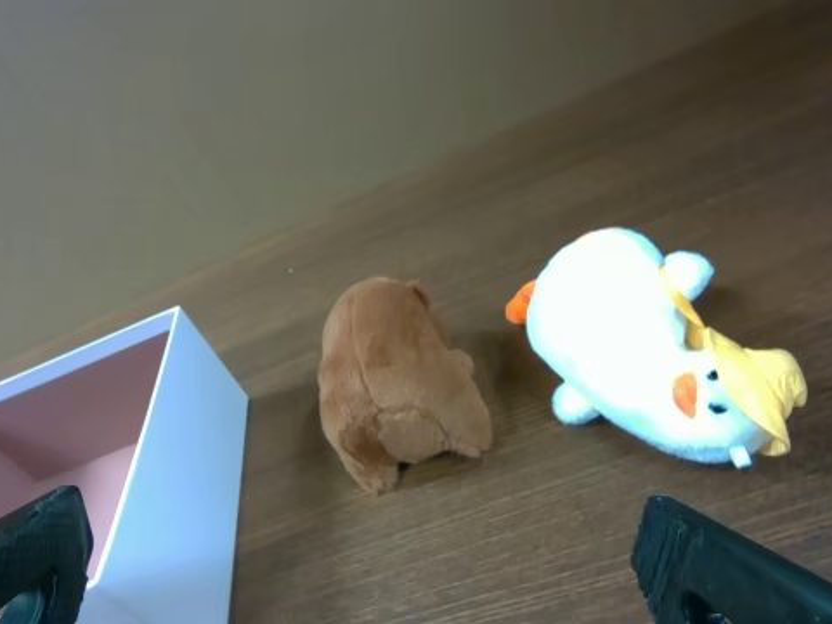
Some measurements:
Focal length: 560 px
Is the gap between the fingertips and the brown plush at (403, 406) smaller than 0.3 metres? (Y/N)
Y
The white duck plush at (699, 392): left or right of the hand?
right
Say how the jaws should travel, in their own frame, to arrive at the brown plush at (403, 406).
right: 0.013 metres; down: 0.077 metres; forward: 0.146 metres
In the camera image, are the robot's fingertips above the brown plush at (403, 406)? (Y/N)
N
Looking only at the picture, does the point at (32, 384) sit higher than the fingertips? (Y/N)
Y
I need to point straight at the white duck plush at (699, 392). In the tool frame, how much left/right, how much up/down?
right: 0.132 metres; down: 0.054 metres
